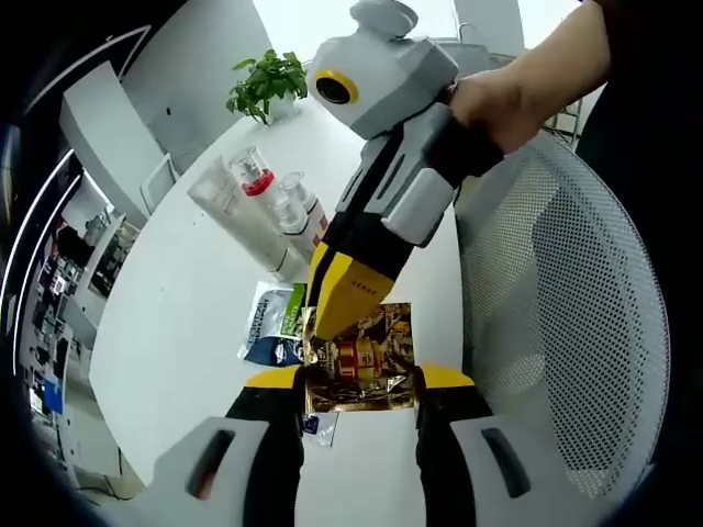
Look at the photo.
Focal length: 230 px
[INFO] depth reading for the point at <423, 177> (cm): 8.8
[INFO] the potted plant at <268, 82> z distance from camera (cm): 64.2
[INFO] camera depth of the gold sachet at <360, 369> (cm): 11.9
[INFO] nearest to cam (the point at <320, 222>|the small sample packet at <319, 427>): small sample packet at <319, 427>
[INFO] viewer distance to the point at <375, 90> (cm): 9.2
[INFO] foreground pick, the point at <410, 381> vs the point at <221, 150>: point at <410, 381>
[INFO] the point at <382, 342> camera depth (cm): 12.5
